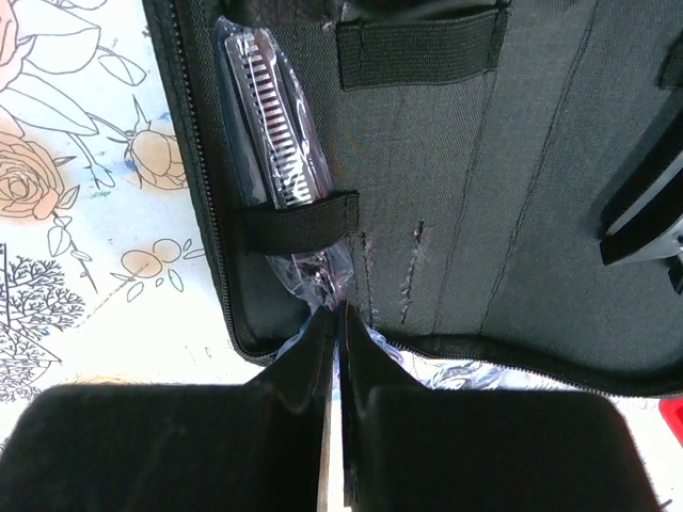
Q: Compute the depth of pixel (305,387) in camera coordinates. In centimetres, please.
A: about 7.7 cm
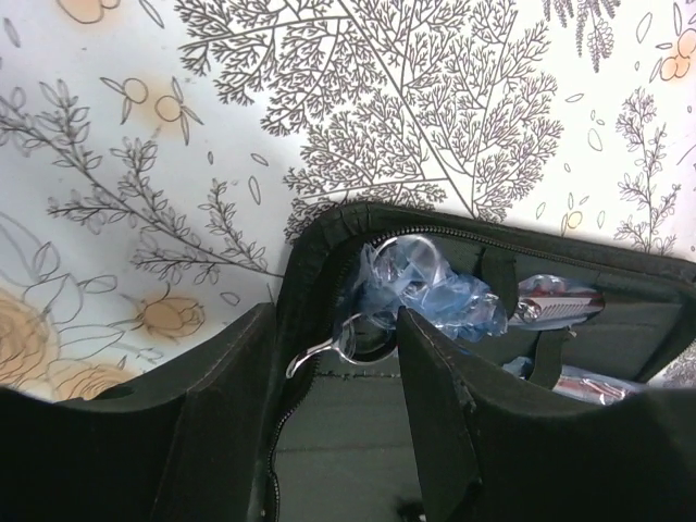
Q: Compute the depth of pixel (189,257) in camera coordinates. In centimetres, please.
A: about 13.6 cm
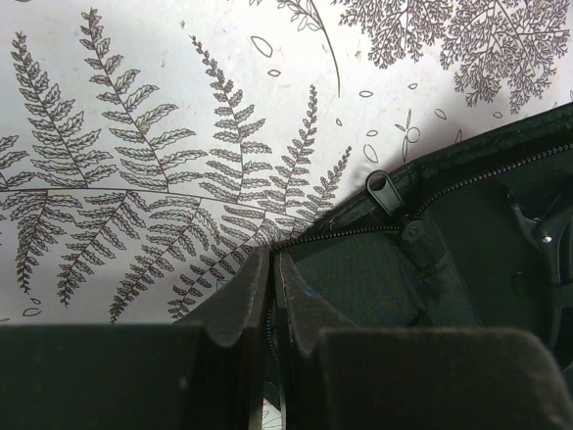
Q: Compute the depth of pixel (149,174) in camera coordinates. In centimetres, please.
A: about 12.4 cm
